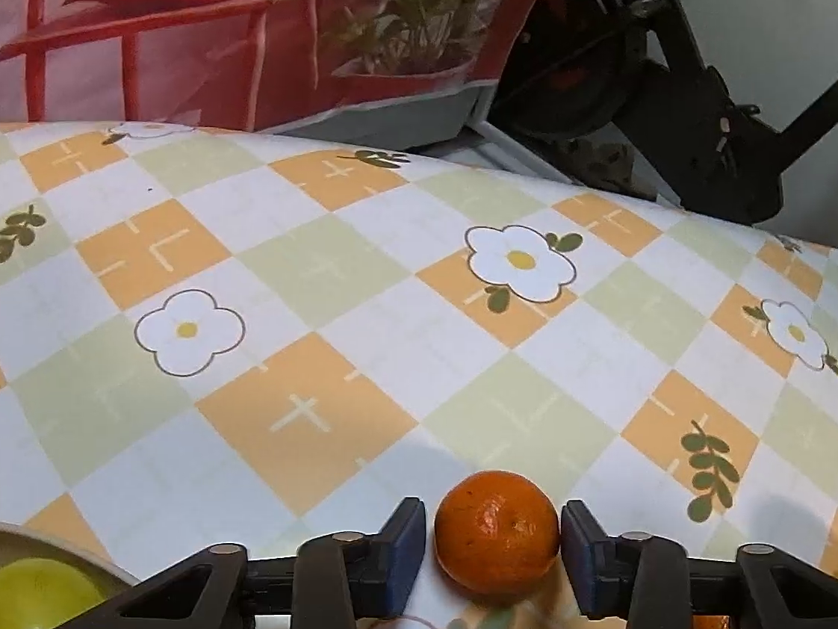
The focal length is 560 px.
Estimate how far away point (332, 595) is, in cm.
8.2
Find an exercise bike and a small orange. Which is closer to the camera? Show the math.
Exercise bike: at (582, 72), depth: about 106.7 cm
Small orange: at (494, 524), depth: about 14.5 cm
Compare the depths: 14.5 < 106.7
Closer: small orange
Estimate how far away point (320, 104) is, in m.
0.797
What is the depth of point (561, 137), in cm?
120.3
